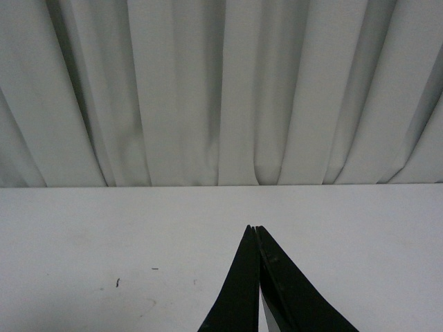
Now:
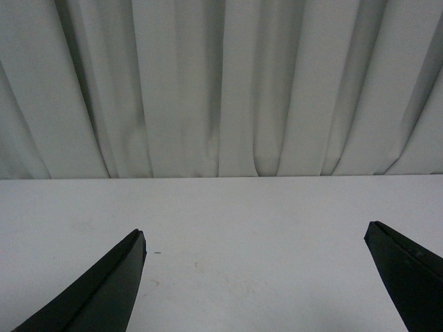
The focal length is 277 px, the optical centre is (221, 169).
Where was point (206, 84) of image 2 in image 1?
[205, 92]
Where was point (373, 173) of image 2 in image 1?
[376, 182]
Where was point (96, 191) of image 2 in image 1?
[92, 200]
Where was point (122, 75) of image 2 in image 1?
[117, 83]
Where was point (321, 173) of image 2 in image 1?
[323, 182]
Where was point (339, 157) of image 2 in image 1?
[342, 165]
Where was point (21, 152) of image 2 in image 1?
[14, 160]
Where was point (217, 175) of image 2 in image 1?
[216, 184]
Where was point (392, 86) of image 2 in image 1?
[398, 95]
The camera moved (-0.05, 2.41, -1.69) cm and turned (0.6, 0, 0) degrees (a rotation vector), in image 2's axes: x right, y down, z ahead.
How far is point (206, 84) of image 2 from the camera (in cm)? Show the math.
In image 1: (205, 92)
Lens distortion: small
Corrected for the turn = (205, 92) rotated by (-0.6, 0, 0) degrees = (205, 95)
Parallax in y = 95 - 84 = 11 px
Pixels from centre = 95 - 169 = -74 px
Depth = (focal length · move down - pixels from centre · move ahead) / parallax = (277 · 2.41 - (-74) · (-1.69)) / 11 = (667.57 - 125.06) / 11 = 542.51 / 11 = 49.3 cm
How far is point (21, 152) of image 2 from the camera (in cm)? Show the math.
In image 1: (14, 160)
Lens distortion: small
Corrected for the turn = (14, 160) rotated by (-0.6, 0, 0) degrees = (14, 163)
Parallax in y = 163 - 152 = 11 px
Pixels from centre = 163 - 169 = -6 px
Depth = (focal length · move down - pixels from centre · move ahead) / parallax = (277 · 2.41 - (-6) · (-1.69)) / 11 = (667.57 - 10.14) / 11 = 657.43 / 11 = 59.8 cm
